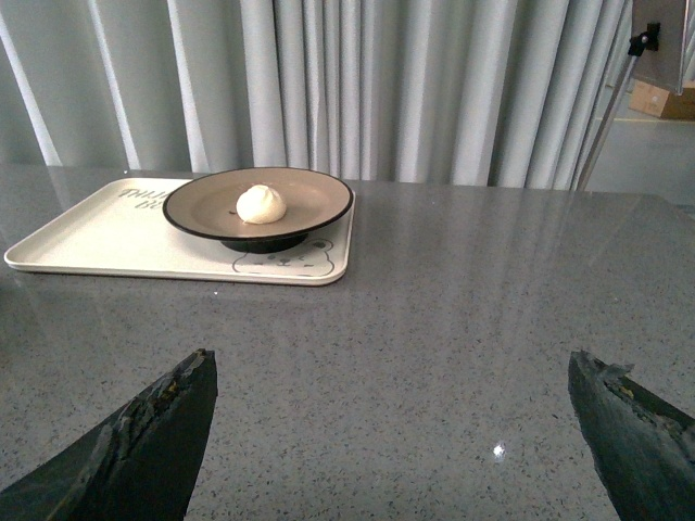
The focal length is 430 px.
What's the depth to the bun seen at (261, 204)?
around 501 millimeters
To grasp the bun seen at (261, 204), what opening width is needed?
around 57 millimeters
